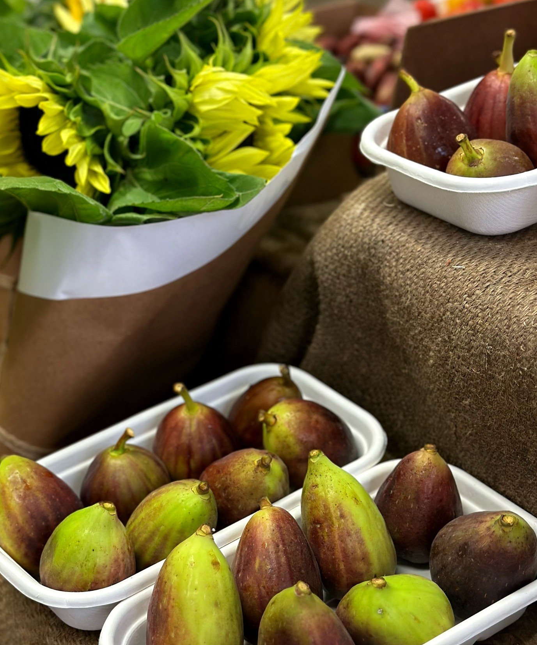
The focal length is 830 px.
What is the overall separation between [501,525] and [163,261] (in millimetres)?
303

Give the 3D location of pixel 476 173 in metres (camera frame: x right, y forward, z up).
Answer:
(0.12, 0.50, 0.09)

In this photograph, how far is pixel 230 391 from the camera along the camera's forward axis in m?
0.67

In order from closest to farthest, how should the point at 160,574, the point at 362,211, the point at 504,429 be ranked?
1. the point at 160,574
2. the point at 504,429
3. the point at 362,211

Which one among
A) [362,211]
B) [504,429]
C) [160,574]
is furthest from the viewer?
[362,211]

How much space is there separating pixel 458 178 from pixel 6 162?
0.35 metres

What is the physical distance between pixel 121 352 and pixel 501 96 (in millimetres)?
330

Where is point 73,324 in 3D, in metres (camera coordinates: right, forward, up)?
(-0.15, 0.63, 0.00)

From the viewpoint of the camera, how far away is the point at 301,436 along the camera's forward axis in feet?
1.79

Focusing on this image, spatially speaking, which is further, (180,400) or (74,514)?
(180,400)

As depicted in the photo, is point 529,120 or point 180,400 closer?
point 529,120

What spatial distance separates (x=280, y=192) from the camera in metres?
0.67

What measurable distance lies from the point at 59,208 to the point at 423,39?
12.6 inches

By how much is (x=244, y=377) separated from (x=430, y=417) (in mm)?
161

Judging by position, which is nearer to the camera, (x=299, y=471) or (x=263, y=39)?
(x=299, y=471)

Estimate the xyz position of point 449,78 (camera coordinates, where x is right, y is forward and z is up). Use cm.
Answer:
(15, 71, 20)

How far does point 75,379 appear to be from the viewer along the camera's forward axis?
64cm

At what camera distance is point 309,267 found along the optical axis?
0.66 meters

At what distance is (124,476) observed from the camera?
20.8 inches

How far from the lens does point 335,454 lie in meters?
0.55

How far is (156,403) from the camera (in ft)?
2.47

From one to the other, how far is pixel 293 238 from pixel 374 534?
1.41 feet

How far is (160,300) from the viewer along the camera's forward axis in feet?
2.08
